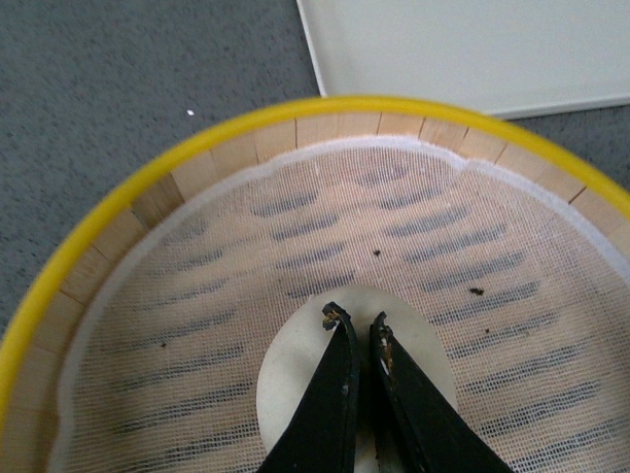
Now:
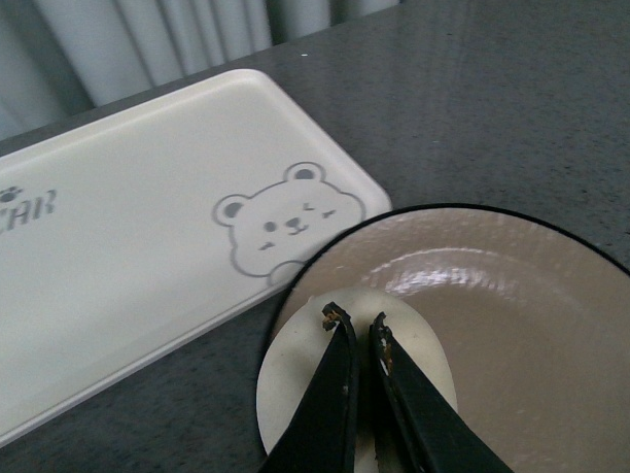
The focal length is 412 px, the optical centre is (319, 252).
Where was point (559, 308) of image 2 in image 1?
out of view
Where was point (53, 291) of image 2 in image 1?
[488, 20]
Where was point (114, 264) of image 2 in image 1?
[545, 16]
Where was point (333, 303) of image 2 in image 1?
on the gripper
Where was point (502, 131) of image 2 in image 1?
out of view
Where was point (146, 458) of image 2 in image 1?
[618, 176]
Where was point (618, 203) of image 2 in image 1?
out of view
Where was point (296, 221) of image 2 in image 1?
out of view
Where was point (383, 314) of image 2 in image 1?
on the gripper
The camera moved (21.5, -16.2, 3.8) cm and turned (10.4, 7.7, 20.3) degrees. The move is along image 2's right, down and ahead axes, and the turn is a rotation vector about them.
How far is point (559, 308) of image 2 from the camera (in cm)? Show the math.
Match in image 1: out of view, so can't triangulate
Estimated depth: about 23.4 cm
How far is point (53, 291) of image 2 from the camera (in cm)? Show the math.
Match in image 1: (488, 20)
Lens distortion: small
Corrected for the turn = (488, 20) rotated by (-10.4, -7.7, -20.3) degrees = (349, 85)
Shift in x = 349 - 53 = 296 px
Pixels from centre = 349 - 319 = 30 px
Depth = (focal length * move right - pixels from centre * move ahead) / shift = (412 * 21.5 - 30 * 3.8) / 296 = (8858 - 114) / 296 = 8744 / 296 = 29.5 cm
